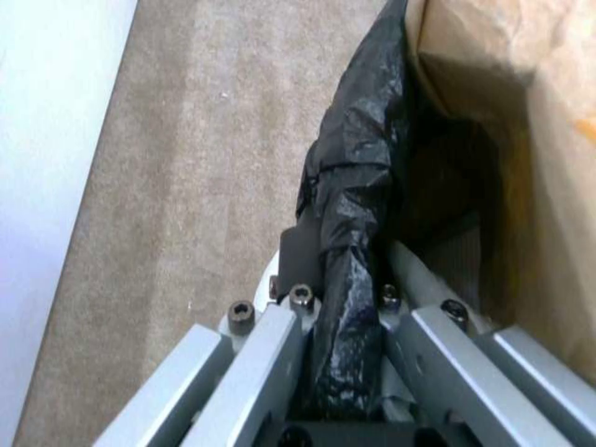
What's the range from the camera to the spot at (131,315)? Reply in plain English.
Depth: 46.8 centimetres.
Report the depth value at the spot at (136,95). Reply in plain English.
It's roughly 61.6 centimetres from the lens.
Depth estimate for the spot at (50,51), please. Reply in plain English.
39.1 centimetres.
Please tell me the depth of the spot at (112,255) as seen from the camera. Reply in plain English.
It's 49.4 centimetres away.
